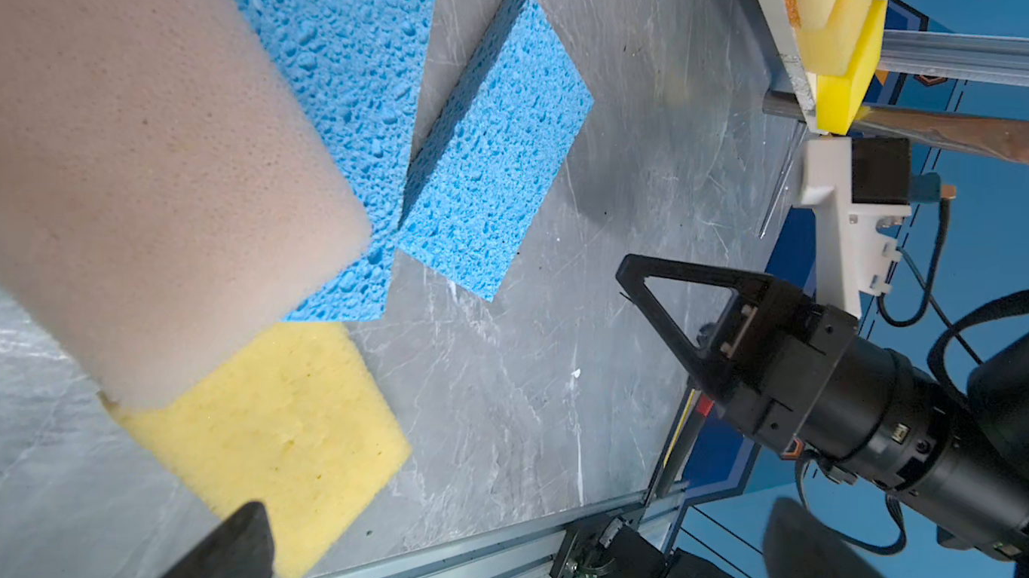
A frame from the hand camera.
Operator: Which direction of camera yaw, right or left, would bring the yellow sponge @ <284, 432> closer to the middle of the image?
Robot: left
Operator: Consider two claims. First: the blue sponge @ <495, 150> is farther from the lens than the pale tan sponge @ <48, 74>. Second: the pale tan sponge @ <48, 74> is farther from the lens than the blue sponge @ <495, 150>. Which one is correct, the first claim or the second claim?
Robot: the first claim
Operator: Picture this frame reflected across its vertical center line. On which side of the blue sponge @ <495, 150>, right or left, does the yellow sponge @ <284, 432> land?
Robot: right
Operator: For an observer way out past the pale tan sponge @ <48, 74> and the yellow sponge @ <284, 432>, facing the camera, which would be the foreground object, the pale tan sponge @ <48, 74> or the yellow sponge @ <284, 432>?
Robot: the yellow sponge
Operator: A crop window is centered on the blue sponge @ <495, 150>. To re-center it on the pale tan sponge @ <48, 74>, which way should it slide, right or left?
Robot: left
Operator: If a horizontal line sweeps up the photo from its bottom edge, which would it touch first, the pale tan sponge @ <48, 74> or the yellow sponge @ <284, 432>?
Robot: the yellow sponge
